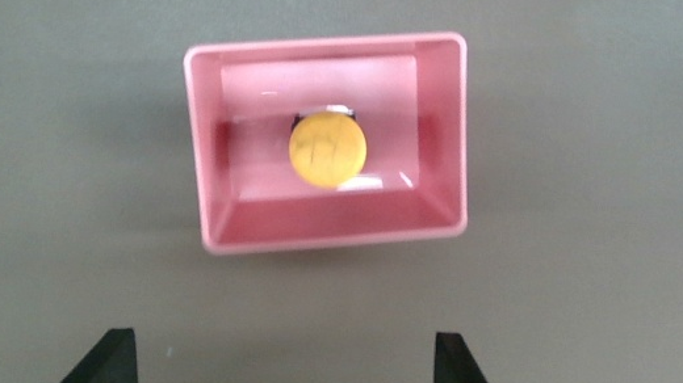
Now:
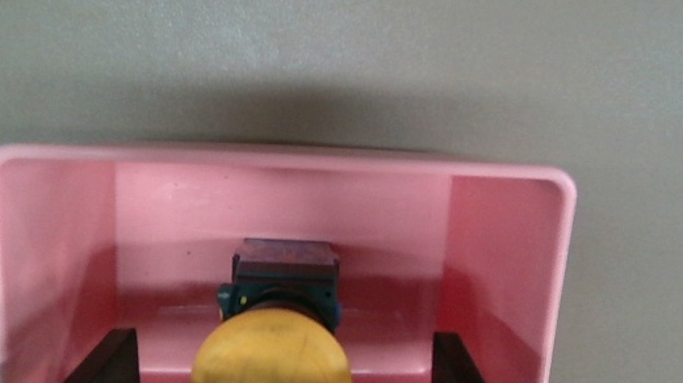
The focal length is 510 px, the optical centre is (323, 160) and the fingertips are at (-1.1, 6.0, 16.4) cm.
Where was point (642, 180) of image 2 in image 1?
[532, 56]
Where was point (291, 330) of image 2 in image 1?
[333, 117]
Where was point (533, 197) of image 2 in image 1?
[448, 54]
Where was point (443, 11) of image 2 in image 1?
out of view
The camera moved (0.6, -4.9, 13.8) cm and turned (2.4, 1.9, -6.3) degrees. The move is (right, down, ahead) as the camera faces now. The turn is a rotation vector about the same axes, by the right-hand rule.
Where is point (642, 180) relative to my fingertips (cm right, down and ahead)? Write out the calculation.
In image 1: (532, 56)
Lens distortion: small
Without the rotation = (532, 56) rotated by (-2.4, -1.9, 6.3) degrees = (520, 101)
Disparity in x = 520 - 642 = -122 px
Pixels from centre = 520 - 323 = 197 px
Depth = (focal length * move right - pixels from centre * move ahead) / disparity = (510 * 0.6 - 197 * 13.8) / (-122) = (306 - 2718.6) / (-122) = -2412.6 / (-122) = 19.8 cm
Right of the camera = (x - centre x) * depth / focal length = (642 - 323) * 19.8 / 510 = 12.4 cm
Down from the camera = (y - centre y) * depth / focal length = (180 - 160) * 19.8 / 510 = 0.8 cm
From the fingertips = (right, down, depth) - fingertips = (12.4, 0.8, 19.8) - (-1.1, 6.0, 16.4) = (13.5, -5.2, 3.4) cm
Would the fingertips close on that exact spot? no
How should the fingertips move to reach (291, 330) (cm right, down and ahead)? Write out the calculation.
In image 1: (333, 117)
Lens distortion: small
Without the rotation = (333, 117) rotated by (-2.4, -1.9, 6.3) degrees = (320, 139)
Disparity in y = 139 - 330 = -191 px
Pixels from centre = 139 - 160 = -21 px
Depth = (focal length * move down - pixels from centre * move ahead) / disparity = (510 * (-4.9) - (-21) * 13.8) / (-191) = (-2499 - (-289.8)) / (-191) = -2209.2 / (-191) = 11.6 cm
Right of the camera = (x - centre x) * depth / focal length = (291 - 323) * 11.6 / 510 = -0.7 cm
Down from the camera = (y - centre y) * depth / focal length = (330 - 160) * 11.6 / 510 = 3.9 cm
From the fingertips = (right, down, depth) - fingertips = (-0.7, 3.9, 11.6) - (-1.1, 6.0, 16.4) = (0.4, -2.1, -4.8) cm
Would the fingertips close on that exact spot? no
